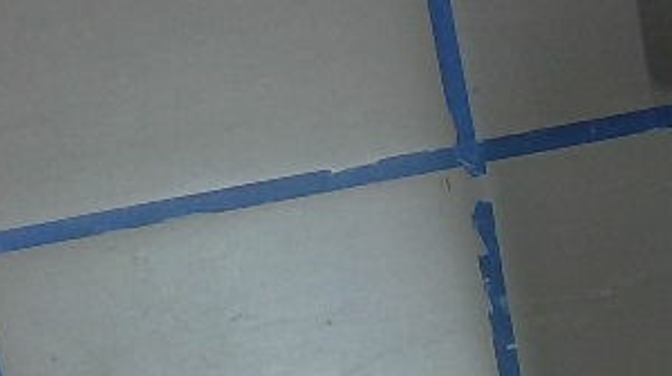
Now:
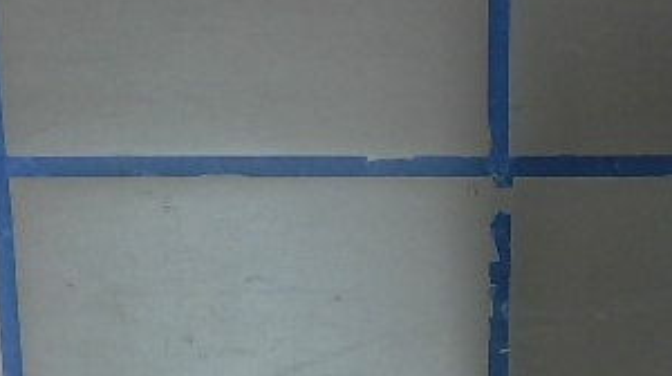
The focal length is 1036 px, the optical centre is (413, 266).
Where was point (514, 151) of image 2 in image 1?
[481, 135]
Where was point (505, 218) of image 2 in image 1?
[486, 207]
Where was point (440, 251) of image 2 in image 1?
[424, 254]
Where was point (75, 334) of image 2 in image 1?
out of view
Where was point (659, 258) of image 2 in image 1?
[656, 219]
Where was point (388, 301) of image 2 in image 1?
[381, 315]
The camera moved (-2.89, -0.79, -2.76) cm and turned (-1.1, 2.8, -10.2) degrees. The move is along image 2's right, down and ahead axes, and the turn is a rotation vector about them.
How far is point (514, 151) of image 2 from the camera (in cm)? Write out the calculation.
In image 1: (481, 135)
Lens distortion: small
Without the rotation = (481, 135) rotated by (1.1, -2.8, 10.2) degrees = (455, 125)
Disparity in x = 455 - 514 = -59 px
Pixels from centre = 455 - 413 = 42 px
Depth = (focal length * move right - pixels from centre * move ahead) / disparity = (1036 * (-2.89) - 42 * (-2.76)) / (-59) = (-2994.04 - (-115.92)) / (-59) = -2878.12 / (-59) = 48.8 cm
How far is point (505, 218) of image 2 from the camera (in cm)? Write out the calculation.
In image 1: (486, 207)
Lens distortion: small
Without the rotation = (486, 207) rotated by (1.1, -2.8, 10.2) degrees = (447, 197)
Disparity in x = 447 - 505 = -58 px
Pixels from centre = 447 - 413 = 34 px
Depth = (focal length * move right - pixels from centre * move ahead) / disparity = (1036 * (-2.89) - 34 * (-2.76)) / (-58) = (-2994.04 - (-93.84)) / (-58) = -2900.2 / (-58) = 50.0 cm
